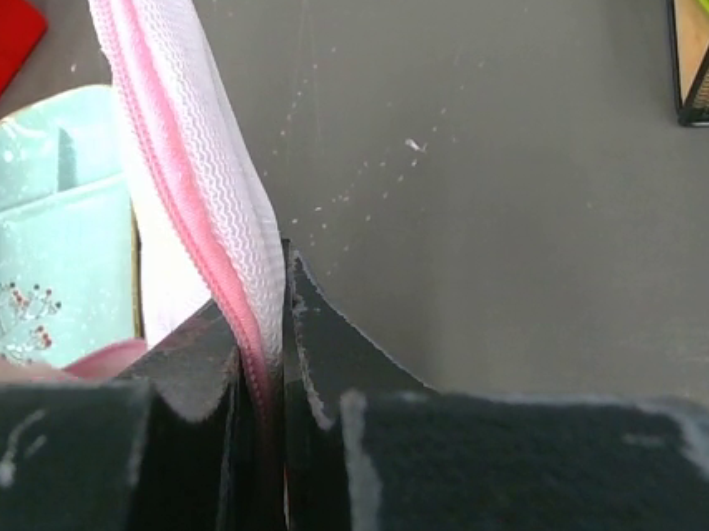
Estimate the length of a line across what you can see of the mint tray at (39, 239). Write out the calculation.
Real size ≈ 17.8 cm
Opposite edges: (38, 104), (49, 364)
Size in pixels = √((49 - 38)² + (364 - 104)²) = 260 px
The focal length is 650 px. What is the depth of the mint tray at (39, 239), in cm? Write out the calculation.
Depth = focal length · real size / size in pixels = 650 · 17.8 / 260 = 44.5 cm
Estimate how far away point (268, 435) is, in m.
0.098
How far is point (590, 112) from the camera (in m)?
0.342
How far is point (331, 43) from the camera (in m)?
0.418
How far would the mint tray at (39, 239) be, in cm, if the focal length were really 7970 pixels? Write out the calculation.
Depth = focal length · real size / size in pixels = 7970 · 17.8 / 260 = 545.6 cm
